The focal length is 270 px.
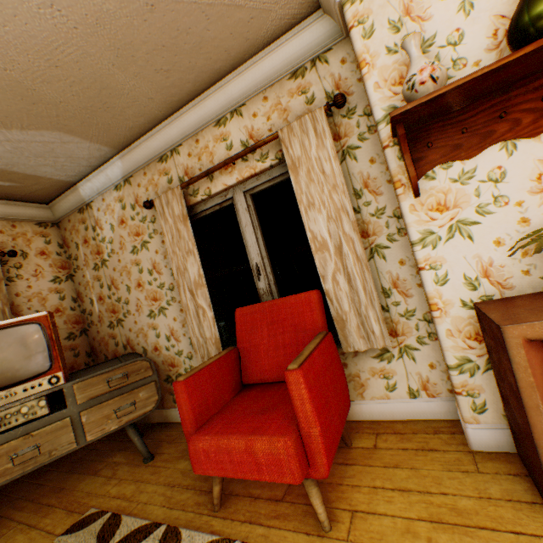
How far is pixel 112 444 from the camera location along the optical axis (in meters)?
3.16

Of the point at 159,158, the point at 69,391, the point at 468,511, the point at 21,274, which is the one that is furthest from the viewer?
the point at 21,274

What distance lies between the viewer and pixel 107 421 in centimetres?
245

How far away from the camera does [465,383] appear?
167cm

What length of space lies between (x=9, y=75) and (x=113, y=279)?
2223 mm

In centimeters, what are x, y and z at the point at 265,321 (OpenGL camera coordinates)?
(-5, -44, -235)

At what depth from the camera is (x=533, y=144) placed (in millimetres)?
1432

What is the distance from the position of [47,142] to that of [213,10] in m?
2.00

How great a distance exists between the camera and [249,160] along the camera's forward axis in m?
2.53

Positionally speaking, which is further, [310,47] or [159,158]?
[159,158]

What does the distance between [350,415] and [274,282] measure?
1.34 metres

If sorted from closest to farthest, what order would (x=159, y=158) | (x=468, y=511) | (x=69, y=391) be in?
(x=468, y=511), (x=69, y=391), (x=159, y=158)

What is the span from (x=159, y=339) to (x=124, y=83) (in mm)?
2591

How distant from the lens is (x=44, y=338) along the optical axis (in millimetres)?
2359

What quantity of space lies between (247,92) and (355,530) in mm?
3170

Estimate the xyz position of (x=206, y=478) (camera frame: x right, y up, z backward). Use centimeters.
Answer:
(-50, -161, -211)

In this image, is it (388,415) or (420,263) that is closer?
(420,263)

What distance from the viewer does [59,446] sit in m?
2.25

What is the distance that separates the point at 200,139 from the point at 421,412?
10.3 feet

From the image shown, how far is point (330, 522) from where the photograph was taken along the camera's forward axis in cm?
147

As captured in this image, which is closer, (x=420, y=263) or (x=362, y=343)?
(x=420, y=263)

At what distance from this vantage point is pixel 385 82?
1697 millimetres

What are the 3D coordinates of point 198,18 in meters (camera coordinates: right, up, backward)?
(-0.50, 1.73, -1.86)
